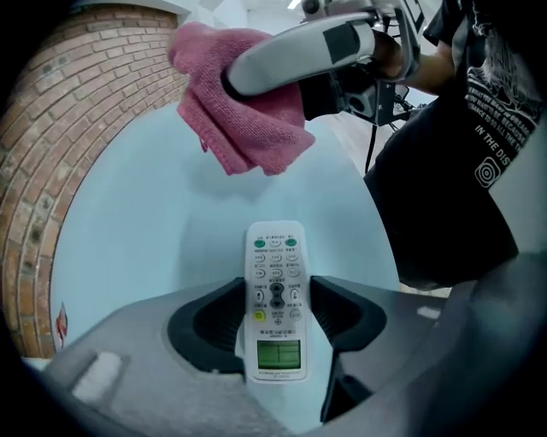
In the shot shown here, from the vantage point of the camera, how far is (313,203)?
5.15 inches

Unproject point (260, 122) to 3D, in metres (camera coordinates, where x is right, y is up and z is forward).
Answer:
(-0.008, 0.052, 0.063)

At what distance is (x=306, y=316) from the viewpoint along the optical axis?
7.4 cm

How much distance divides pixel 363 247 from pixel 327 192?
7.0cm

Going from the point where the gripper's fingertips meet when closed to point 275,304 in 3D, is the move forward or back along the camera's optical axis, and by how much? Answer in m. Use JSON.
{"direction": "back", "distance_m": 0.031}

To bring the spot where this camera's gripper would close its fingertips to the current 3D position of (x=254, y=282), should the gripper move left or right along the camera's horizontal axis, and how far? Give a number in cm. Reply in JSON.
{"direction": "left", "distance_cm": 2.3}

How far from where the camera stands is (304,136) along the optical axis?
78mm

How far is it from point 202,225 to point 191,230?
0.01 m

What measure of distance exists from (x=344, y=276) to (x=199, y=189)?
0.573 ft

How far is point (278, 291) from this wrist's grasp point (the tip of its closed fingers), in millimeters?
28

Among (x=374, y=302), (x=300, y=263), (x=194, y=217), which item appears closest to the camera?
(x=374, y=302)

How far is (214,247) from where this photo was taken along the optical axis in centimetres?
10.7

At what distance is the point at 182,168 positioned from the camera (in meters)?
0.15

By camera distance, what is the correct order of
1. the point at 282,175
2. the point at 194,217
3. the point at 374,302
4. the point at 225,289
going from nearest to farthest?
the point at 374,302, the point at 225,289, the point at 194,217, the point at 282,175

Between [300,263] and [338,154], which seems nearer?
[300,263]

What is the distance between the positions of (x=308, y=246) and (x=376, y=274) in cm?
7.6

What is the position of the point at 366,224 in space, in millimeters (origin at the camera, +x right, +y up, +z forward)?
(98, -11, 122)

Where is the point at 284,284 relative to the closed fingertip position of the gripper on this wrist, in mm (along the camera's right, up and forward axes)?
(-2, 4, -26)

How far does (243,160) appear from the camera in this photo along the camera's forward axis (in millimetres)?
75

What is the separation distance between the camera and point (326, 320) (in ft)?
0.22

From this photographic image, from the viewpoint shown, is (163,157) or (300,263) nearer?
(300,263)

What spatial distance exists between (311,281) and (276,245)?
3.7 cm

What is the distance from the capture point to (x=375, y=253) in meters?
0.11

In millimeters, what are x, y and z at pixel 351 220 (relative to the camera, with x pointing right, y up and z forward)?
(80, -6, 124)

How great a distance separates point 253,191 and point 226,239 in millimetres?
57

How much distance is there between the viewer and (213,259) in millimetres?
103
